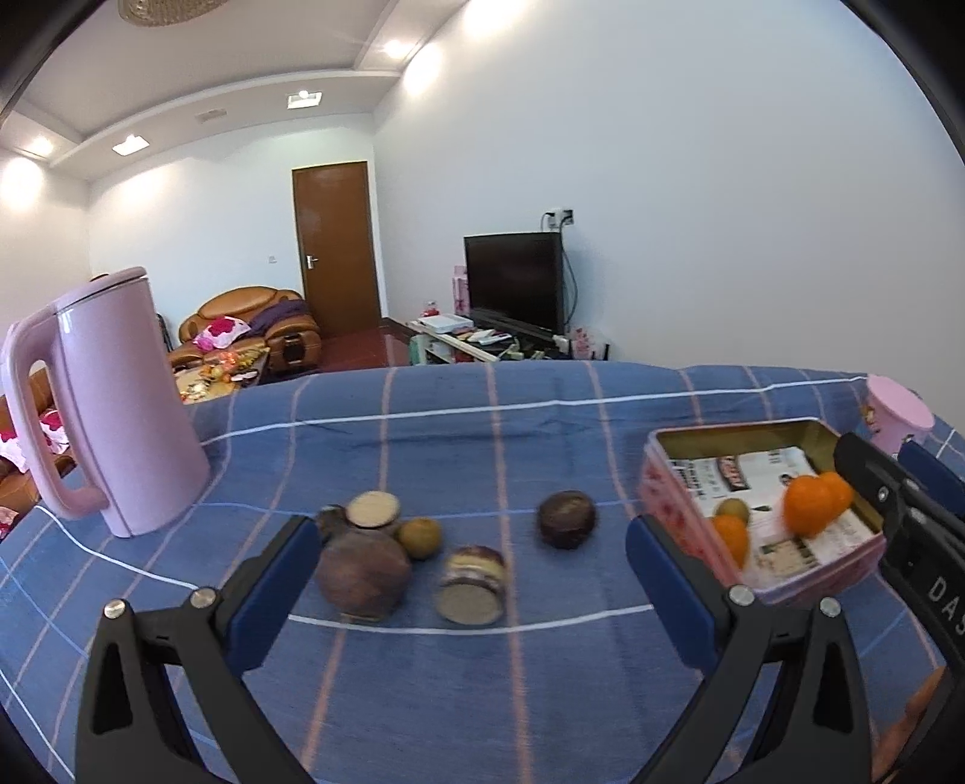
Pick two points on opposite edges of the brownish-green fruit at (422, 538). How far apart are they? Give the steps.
Physical size ≈ 2.5 cm
Edges: (410, 520), (434, 555)
Size in the image = √((434 − 410)² + (555 − 520)²) = 42 px
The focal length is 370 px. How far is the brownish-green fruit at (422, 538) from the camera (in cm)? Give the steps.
Distance = focal length × physical size / size in the image = 370 × 2.5 / 42 = 22.0 cm
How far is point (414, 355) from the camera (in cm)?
262.9
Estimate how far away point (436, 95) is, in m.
2.028
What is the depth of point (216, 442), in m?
0.320
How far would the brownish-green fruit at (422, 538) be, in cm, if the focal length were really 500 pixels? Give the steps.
Distance = focal length × physical size / size in the image = 500 × 2.5 / 42 = 29.8 cm
